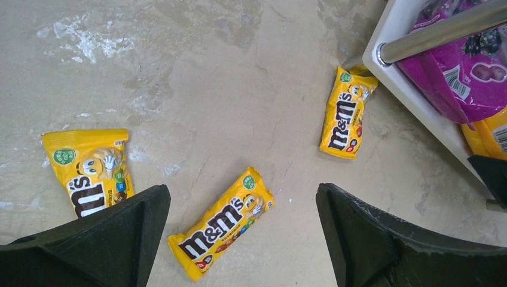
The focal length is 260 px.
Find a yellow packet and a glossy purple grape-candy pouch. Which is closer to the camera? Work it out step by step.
Yellow packet: pixel (198, 246), depth ≈ 26.1 cm
Glossy purple grape-candy pouch: pixel (457, 72), depth ≈ 30.0 cm
Depths: 26.1 < 30.0
Closer: yellow packet
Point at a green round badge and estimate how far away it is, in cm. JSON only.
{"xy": [64, 155], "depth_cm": 21.8}
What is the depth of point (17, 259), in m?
0.055
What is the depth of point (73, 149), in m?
0.221
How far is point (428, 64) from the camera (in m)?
0.290
